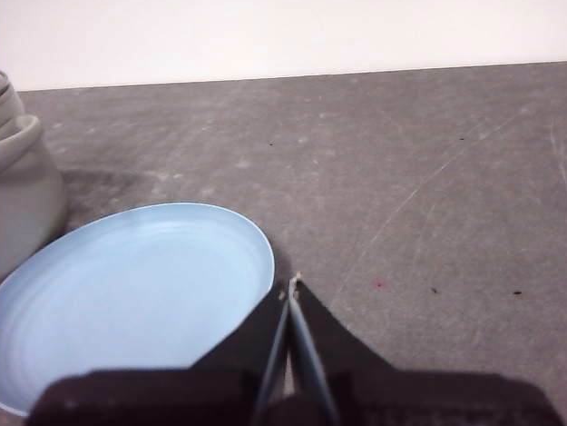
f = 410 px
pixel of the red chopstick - not in view
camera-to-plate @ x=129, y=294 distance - 12.2 in
